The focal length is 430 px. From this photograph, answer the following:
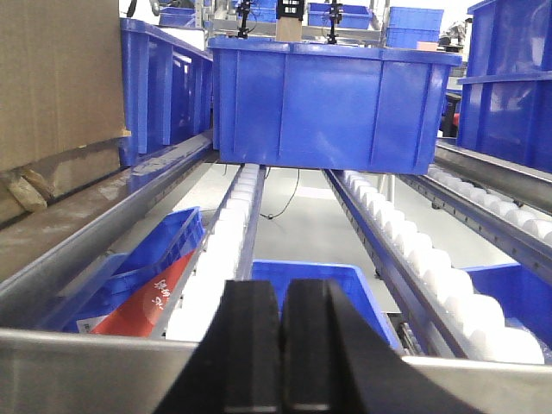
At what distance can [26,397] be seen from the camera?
17.2cm

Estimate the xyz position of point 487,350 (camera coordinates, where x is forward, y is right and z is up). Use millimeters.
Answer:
(229, 113, -84)

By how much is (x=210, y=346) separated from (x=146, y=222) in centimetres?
40.5

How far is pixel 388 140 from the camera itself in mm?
659

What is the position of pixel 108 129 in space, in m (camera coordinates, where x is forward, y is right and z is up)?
(0.472, -0.185, 0.070)

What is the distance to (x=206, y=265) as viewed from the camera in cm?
28.7

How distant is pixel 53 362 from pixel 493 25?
90.5 cm

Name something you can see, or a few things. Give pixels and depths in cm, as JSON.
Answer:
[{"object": "blue bin", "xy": [332, 95], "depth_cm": 61.0}, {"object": "carton", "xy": [56, 77], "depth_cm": 33.7}]

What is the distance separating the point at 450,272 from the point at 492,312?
0.163 feet

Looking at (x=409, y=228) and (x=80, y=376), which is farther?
(x=409, y=228)

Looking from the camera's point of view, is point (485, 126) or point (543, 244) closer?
point (543, 244)

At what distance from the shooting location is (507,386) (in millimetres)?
172

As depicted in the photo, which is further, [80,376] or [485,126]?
[485,126]

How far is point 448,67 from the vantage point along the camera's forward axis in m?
0.598

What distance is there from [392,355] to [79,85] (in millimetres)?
381

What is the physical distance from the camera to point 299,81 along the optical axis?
0.609m

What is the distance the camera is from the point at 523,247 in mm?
419

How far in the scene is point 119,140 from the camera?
0.518 metres
